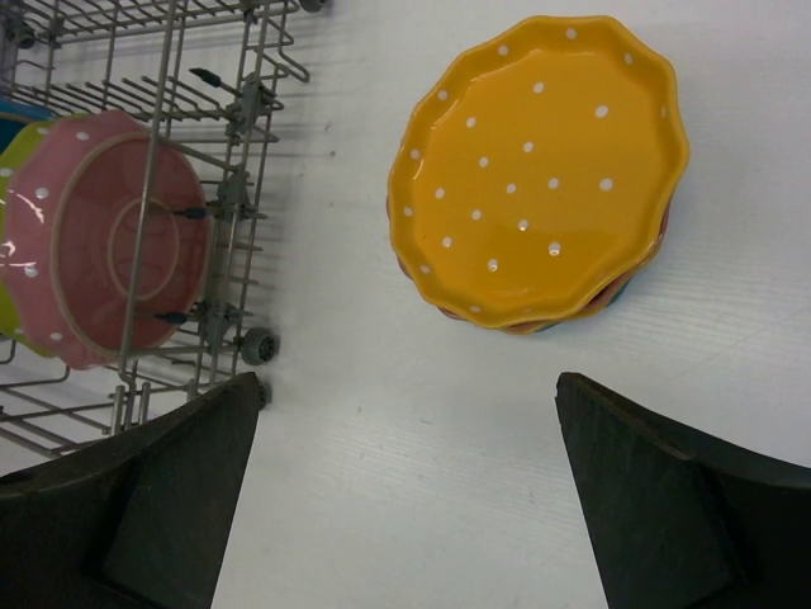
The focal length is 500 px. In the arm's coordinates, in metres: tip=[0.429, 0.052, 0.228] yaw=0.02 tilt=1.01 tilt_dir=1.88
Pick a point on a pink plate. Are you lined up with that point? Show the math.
Pink plate: pixel (74, 197)
Where the gripper would land, going straight down: (543, 370)
Offset right in the image ≈ -0.254 m
Offset up in the image ≈ 0.113 m
Image right, in the arm's axes = (cos(yaw), sin(yaw)) = (cos(0.02), sin(0.02)) = (1.000, 0.020)
Image up, in the arm's axes = (-sin(yaw), cos(yaw)) = (-0.020, 1.000)
Move = offset right × image right + offset up × image up = -0.254 × (1.000, 0.020) + 0.113 × (-0.020, 1.000) = (-0.256, 0.108) m
Goal = tip + move = (0.429, 0.052) + (-0.256, 0.108) = (0.173, 0.160) m
Distance to move = √((-0.256)² + 0.108²) = 0.278 m
Lined up (within 0.02 m)? 0.278 ≥ 0.02, so no
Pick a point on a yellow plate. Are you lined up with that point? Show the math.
Yellow plate: pixel (541, 161)
Where the gripper would land, going straight down: (543, 370)
Offset right in the image ≈ 0.017 m
Offset up in the image ≈ 0.128 m
Image right, in the arm's axes = (cos(yaw), sin(yaw)) = (cos(0.02), sin(0.02)) = (1.000, 0.020)
Image up, in the arm's axes = (-sin(yaw), cos(yaw)) = (-0.020, 1.000)
Move = offset right × image right + offset up × image up = 0.017 × (1.000, 0.020) + 0.128 × (-0.020, 1.000) = (0.014, 0.128) m
Goal = tip + move = (0.429, 0.052) + (0.014, 0.128) = (0.443, 0.180) m
Distance to move = √(0.014² + 0.128²) = 0.129 m
Lined up (within 0.02 m)? 0.129 ≥ 0.02, so no
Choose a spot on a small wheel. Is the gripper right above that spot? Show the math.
Small wheel: pixel (260, 343)
Where the gripper would land, going straight down: (543, 370)
Offset right in the image ≈ -0.242 m
Offset up in the image ≈ 0.026 m
Image right, in the arm's axes = (cos(yaw), sin(yaw)) = (cos(0.02), sin(0.02)) = (1.000, 0.020)
Image up, in the arm's axes = (-sin(yaw), cos(yaw)) = (-0.020, 1.000)
Move = offset right × image right + offset up × image up = -0.242 × (1.000, 0.020) + 0.026 × (-0.020, 1.000) = (-0.243, 0.021) m
Goal = tip + move = (0.429, 0.052) + (-0.243, 0.021) = (0.186, 0.073) m
Distance to move = √((-0.243)² + 0.021²) = 0.244 m
Lined up (within 0.02 m)? 0.244 ≥ 0.02, so no
